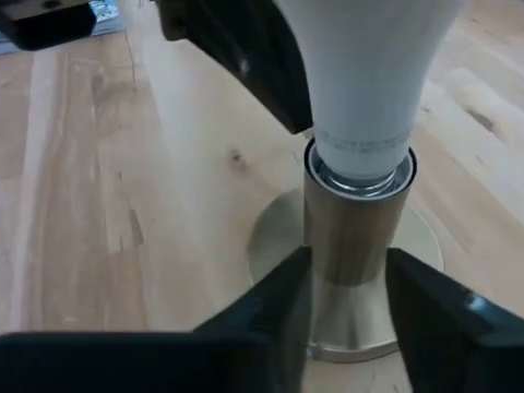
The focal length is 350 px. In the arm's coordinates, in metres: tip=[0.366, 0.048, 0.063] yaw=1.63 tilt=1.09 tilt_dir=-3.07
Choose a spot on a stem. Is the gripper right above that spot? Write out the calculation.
Stem: pixel (354, 240)
Spot straight below the gripper: (344, 333)
Error right in the picture ≈ 0.003 m
Error up in the picture ≈ 0.019 m
Picture right, in the arm's axes = (cos(yaw), sin(yaw)) = (cos(1.63), sin(1.63)) = (-0.059, 0.998)
Picture up, in the arm's axes = (-sin(yaw), cos(yaw)) = (-0.998, -0.059)
Move = error right * picture right + error up * picture up = 0.003 * (-0.059, 0.998) + 0.019 * (-0.998, -0.059) = (-0.019, 0.002) m
Target = tip + move = (0.366, 0.048) + (-0.019, 0.002) = (0.347, 0.050) m
Distance to move = sqrt((-0.019)^2 + 0.002^2) = 0.019 m
Lined up (within 0.02 m)? 0.019 < 0.02, so yes
